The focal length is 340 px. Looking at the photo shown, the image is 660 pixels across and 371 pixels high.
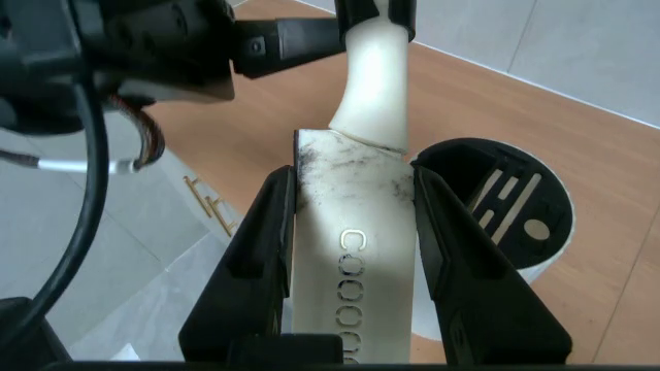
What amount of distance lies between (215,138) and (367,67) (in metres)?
0.63

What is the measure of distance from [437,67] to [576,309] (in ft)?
1.88

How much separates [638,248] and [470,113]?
1.155 ft

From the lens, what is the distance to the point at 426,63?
0.80m

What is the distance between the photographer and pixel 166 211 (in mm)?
1161

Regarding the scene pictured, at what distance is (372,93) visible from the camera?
129 mm

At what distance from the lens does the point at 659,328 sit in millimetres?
403

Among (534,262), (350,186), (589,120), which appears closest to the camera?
(350,186)

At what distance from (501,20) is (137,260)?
1.28 meters

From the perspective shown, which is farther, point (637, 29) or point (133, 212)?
point (133, 212)

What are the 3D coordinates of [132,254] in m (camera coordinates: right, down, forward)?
(-0.674, 0.232, 1.150)

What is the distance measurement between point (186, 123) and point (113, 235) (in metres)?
0.57

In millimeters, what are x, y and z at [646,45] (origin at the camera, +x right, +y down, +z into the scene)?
(495, -221, 520)

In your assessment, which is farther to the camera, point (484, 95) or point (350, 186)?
point (484, 95)

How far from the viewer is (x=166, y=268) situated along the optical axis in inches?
53.57

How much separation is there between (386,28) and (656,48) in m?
0.64

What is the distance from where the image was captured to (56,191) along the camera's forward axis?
0.88 metres

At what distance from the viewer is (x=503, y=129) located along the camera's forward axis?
0.65 meters

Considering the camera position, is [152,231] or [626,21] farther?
[152,231]

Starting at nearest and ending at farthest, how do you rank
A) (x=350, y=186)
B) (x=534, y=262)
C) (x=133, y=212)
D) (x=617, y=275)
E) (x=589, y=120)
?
1. (x=350, y=186)
2. (x=534, y=262)
3. (x=617, y=275)
4. (x=589, y=120)
5. (x=133, y=212)

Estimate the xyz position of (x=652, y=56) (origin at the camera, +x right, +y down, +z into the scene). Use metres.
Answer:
(0.507, -0.206, 0.522)

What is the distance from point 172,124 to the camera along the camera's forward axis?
2.459ft

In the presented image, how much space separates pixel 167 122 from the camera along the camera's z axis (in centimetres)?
74.9
